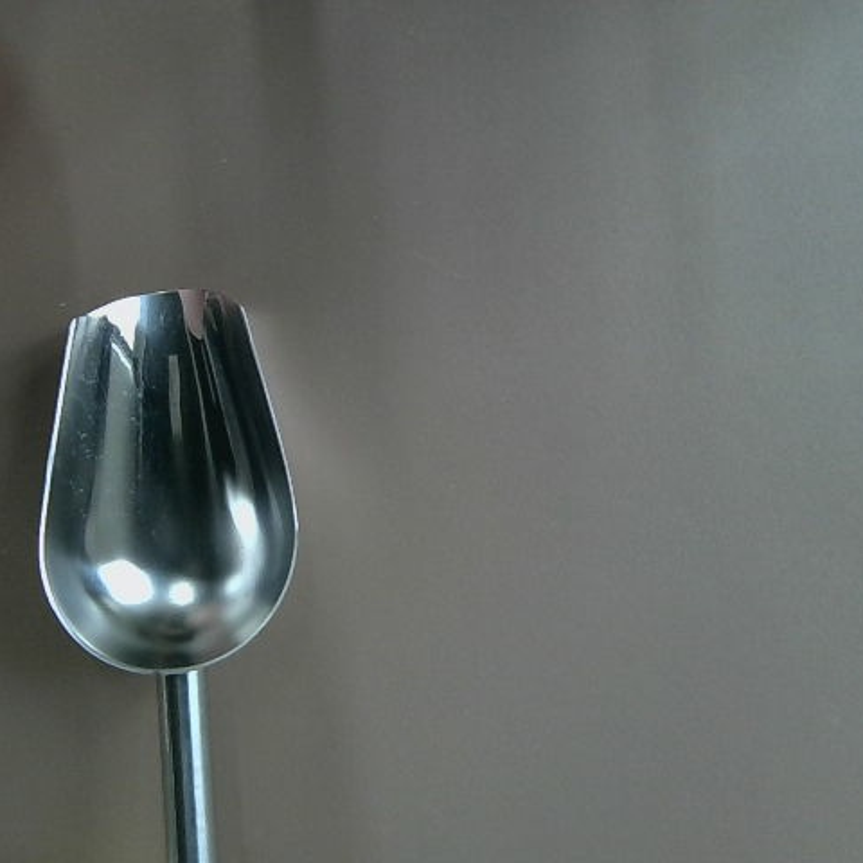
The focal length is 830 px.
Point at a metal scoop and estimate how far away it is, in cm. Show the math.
Location: (166, 511)
Endpoints: (39, 561), (284, 586)
Apparent size = sqrt((284 - 39)^2 + (586 - 561)^2) = 246 px
Actual size: about 9.3 cm
Distance = focal length * actual size / apparent size = 830 * 9.3 / 246 = 31.4 cm
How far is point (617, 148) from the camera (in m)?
0.324
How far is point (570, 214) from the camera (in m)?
0.327
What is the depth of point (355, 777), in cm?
34.2
